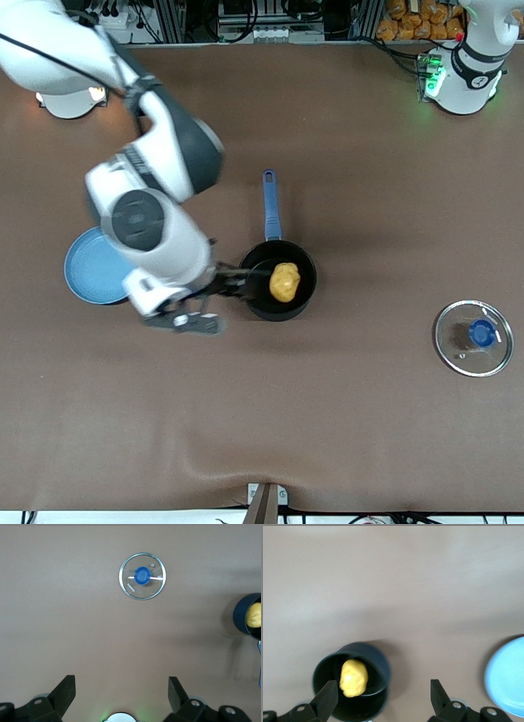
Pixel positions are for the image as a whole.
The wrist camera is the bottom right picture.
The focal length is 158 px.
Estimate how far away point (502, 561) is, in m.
0.326
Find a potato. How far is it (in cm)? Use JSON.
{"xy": [354, 678], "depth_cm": 35.5}
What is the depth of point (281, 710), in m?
0.480
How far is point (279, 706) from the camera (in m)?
0.477
